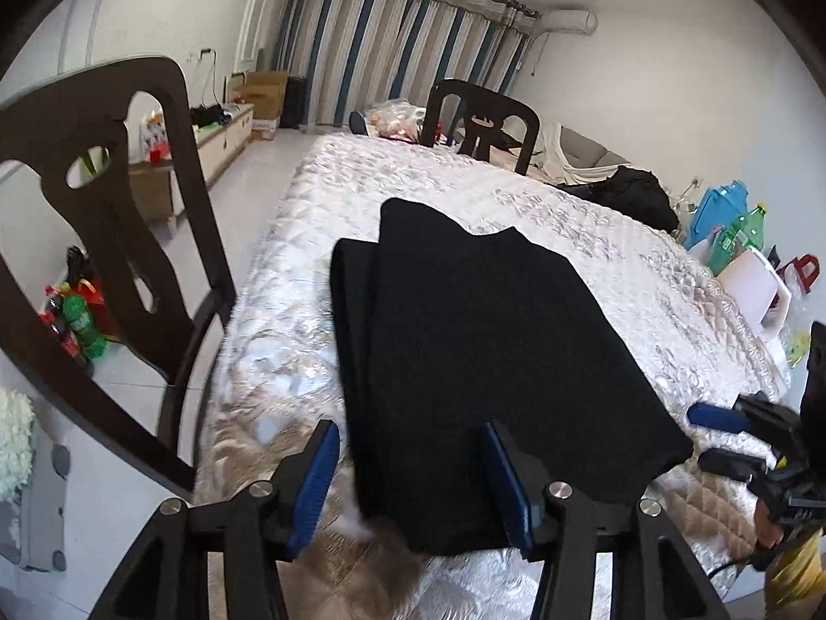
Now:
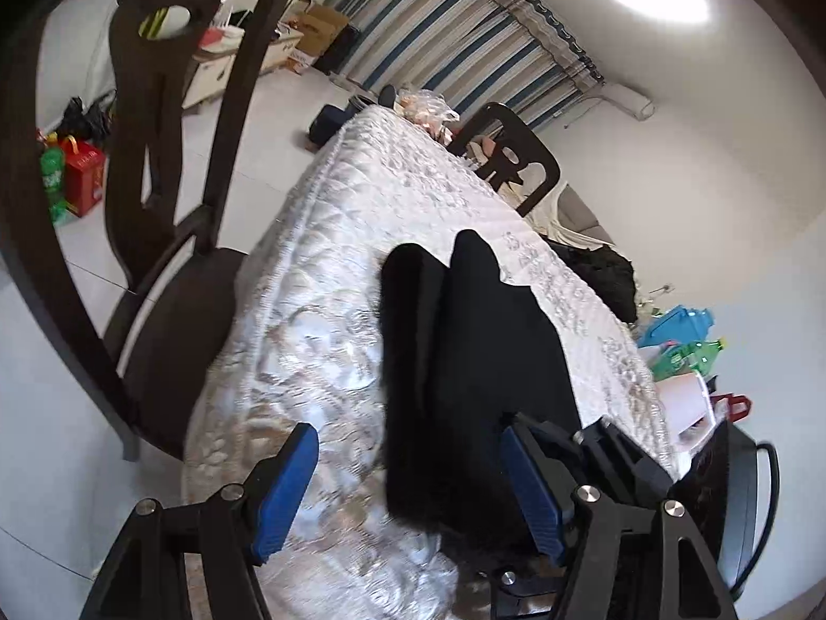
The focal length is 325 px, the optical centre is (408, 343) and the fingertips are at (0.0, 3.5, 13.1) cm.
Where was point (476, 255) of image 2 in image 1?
[406, 220]
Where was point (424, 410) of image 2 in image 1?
[363, 396]
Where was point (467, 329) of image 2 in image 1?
[400, 296]
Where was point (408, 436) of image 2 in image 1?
[362, 424]
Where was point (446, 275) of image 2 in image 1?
[374, 253]
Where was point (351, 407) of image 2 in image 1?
[307, 411]
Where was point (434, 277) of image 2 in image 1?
[360, 261]
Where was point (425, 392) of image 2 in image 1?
[363, 377]
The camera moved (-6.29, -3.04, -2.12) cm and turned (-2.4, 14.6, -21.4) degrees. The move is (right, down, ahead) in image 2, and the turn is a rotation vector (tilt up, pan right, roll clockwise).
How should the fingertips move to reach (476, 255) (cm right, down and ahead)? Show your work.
Match in image 1: (406, 220)
Lens distortion: small
Without the rotation = (406, 220) rotated by (2.4, -14.6, 21.4) degrees = (373, 195)
Disparity in x = 373 − 476 = -103 px
Pixels from centre = 373 − 408 = -35 px
Depth = (focal length × move right − pixels from centre × move ahead) ÷ disparity = (325 × (-6.29) − (-35) × (-2.12)) ÷ (-103) = (-2044.25 − 74.2) ÷ (-103) = -2118.45 ÷ (-103) = 20.6 cm
Right of the camera ≈ 4.5 cm
Down from the camera ≈ -5.8 cm
Offset = (right, down, depth) − fingertips = (4.5, -5.8, 20.6) − (0.0, 3.5, 13.1) = (4.5, -9.3, 7.5) cm
Between the fingers? no
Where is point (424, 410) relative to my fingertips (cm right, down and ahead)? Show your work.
Match in image 1: (363, 396)
Lens distortion: small
Without the rotation = (363, 396) rotated by (2.4, -14.6, 21.4) degrees = (260, 348)
Disparity in x = 260 − 424 = -164 px
Pixels from centre = 260 − 408 = -148 px
Depth = (focal length × move right − pixels from centre × move ahead) ÷ disparity = (325 × (-6.29) − (-148) × (-2.12)) ÷ (-164) = (-2044.25 − 313.76) ÷ (-164) = -2358.01 ÷ (-164) = 14.4 cm
Right of the camera = (x − centre x) × depth ÷ focal length = (424 − 408) × 14.4 ÷ 325 = 0.7 cm
Down from the camera = (y − centre y) × depth ÷ focal length = (410 − 343) × 14.4 ÷ 325 = 3.0 cm
Offset = (right, down, depth) − fingertips = (0.7, 3.0, 14.4) − (0.0, 3.5, 13.1) = (0.7, -0.5, 1.3) cm
Between the fingers? maybe
